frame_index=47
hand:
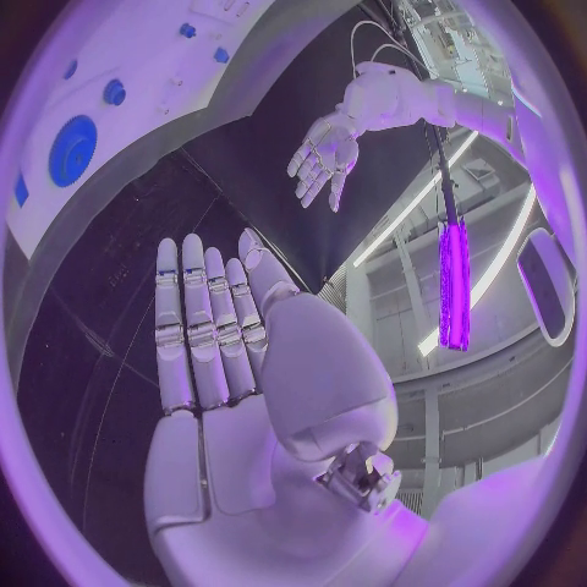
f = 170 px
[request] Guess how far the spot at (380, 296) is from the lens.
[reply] Approximately 9.1 feet.
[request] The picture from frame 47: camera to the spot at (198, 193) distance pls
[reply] Approximately 2.5 feet.
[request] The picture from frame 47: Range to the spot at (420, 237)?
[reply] Approximately 8.0 feet.
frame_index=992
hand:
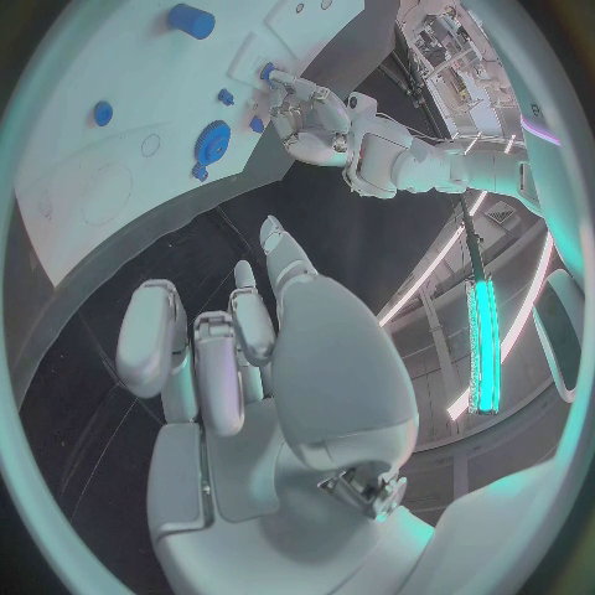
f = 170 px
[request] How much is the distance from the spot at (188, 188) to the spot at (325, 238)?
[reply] Approximately 3.1 feet.
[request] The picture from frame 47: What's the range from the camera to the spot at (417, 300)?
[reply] Approximately 6.4 feet.
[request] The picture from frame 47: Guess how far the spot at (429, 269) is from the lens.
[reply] Approximately 7.3 feet.
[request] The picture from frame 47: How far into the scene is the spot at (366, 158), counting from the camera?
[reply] Approximately 3.0 feet.
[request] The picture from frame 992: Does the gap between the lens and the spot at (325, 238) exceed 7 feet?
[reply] No.
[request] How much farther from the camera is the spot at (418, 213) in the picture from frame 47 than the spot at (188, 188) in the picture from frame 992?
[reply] 7.4 feet.
